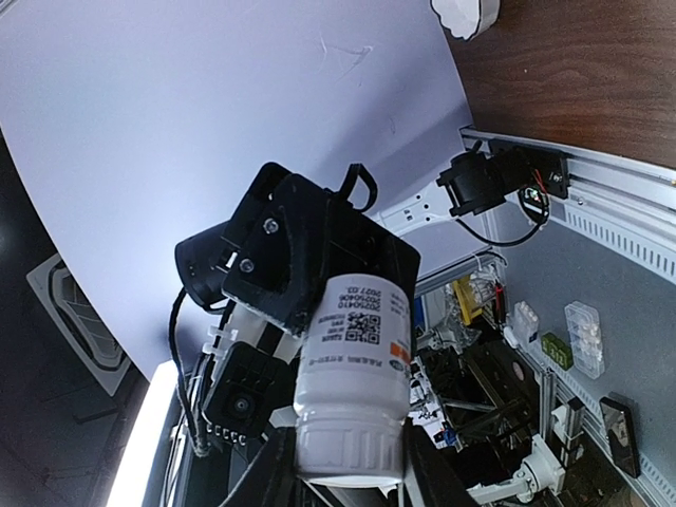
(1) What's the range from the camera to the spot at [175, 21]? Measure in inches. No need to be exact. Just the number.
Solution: 21
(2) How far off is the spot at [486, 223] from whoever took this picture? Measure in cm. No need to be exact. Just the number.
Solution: 75
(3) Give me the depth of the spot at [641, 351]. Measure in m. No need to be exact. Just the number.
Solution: 0.35
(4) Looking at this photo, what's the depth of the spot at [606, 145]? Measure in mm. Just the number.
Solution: 319
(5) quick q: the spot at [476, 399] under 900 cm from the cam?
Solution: yes
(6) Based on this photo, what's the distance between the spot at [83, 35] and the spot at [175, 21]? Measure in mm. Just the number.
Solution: 212
